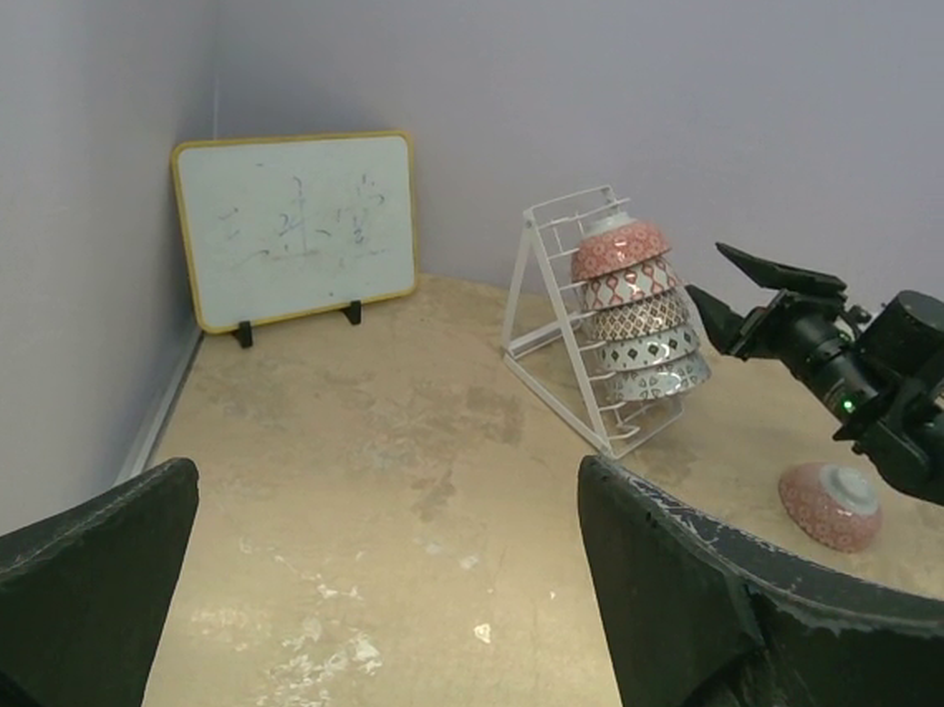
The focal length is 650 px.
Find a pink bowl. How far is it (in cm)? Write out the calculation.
Pixel: (832, 505)
Opposite edges: (829, 464), (829, 547)
Span in the image = 547 - 464 = 83 px
Real span ~ 9.6 cm
Depth = focal length * real span / span in the image = 650 * 9.6 / 83 = 75.2 cm
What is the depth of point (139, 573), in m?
0.12
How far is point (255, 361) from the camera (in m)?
0.76
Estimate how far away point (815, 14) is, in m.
0.70
